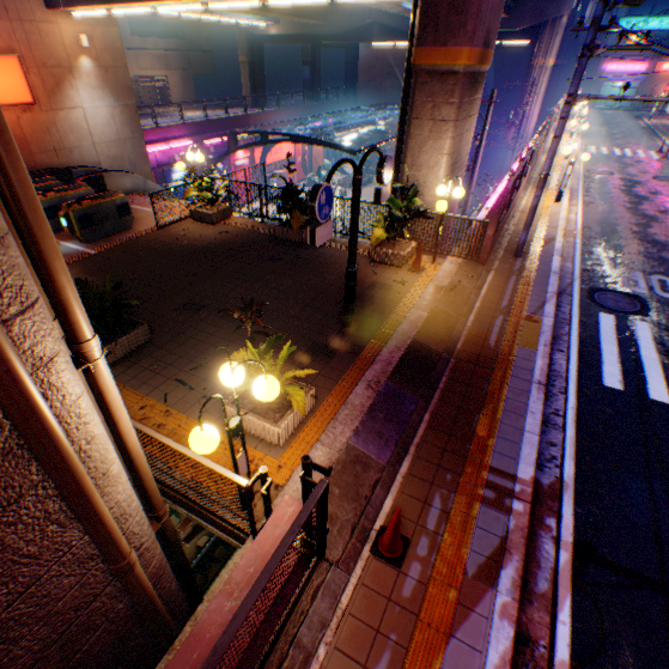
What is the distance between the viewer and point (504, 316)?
937 cm

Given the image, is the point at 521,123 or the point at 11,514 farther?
the point at 521,123

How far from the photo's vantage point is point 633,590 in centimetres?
461

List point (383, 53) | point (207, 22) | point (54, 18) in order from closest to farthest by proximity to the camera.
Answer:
point (54, 18) → point (383, 53) → point (207, 22)

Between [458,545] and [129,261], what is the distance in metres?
10.8

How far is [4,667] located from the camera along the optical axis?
2671 mm

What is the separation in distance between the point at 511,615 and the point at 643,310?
9.30 m

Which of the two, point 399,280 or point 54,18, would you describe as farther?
point 54,18

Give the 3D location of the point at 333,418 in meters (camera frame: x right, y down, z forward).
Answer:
(-0.03, 1.36, 6.12)

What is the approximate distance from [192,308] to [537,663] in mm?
8409

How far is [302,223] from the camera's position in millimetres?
11581

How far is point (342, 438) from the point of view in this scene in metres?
5.77

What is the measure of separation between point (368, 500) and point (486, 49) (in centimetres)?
1192

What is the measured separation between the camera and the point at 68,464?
92.8 inches

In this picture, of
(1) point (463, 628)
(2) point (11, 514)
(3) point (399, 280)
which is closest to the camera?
(2) point (11, 514)

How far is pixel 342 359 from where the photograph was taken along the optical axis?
7471 millimetres

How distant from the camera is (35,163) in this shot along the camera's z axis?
16.6 meters

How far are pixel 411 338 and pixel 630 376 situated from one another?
4.45m

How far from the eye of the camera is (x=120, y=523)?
3.38m

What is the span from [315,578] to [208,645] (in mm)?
1580

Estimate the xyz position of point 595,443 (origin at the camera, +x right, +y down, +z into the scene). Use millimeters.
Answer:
(4320, 1825, 6487)

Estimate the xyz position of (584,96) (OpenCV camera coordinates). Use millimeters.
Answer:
(6033, -5746, 9849)

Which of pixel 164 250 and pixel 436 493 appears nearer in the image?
pixel 436 493
